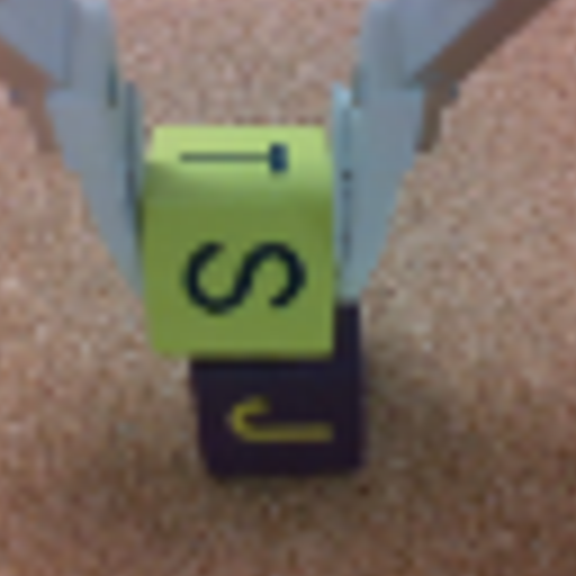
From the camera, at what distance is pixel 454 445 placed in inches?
8.61

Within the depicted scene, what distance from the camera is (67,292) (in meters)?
0.259

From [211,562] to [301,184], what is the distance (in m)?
0.083

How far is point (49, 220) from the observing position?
280 millimetres

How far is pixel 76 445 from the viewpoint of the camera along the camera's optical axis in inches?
8.81

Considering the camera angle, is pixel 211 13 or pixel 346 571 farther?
pixel 211 13

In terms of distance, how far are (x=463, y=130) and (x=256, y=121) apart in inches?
2.63

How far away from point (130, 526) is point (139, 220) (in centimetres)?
7.2

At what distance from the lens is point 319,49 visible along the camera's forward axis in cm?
33.7

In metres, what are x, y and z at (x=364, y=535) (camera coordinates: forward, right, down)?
(0.204, 0.016, 0.053)

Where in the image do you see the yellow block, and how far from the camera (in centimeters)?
[256, 229], 17.9 centimeters

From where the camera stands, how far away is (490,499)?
0.684ft

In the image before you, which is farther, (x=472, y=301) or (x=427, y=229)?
(x=427, y=229)

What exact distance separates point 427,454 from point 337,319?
4.5cm

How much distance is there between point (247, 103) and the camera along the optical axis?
0.317m

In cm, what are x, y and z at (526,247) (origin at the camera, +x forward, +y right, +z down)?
(26.2, 6.6, -1.1)

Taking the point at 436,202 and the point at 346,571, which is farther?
the point at 436,202

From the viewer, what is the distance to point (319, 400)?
198 millimetres

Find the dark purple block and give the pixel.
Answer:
(265, 427)
